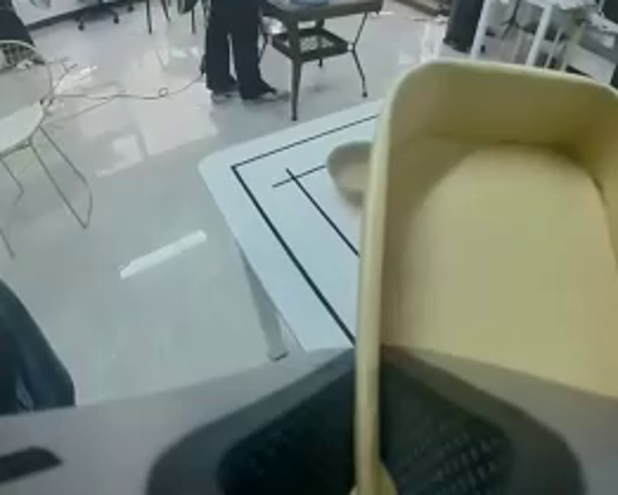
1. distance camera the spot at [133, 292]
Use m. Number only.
1.36
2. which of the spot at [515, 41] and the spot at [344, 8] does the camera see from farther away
spot at [515, 41]
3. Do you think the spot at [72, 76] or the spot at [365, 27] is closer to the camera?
spot at [72, 76]
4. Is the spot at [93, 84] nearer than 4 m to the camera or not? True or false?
True.
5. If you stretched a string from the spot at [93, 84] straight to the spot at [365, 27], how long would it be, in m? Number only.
2.41
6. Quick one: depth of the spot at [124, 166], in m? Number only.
1.78
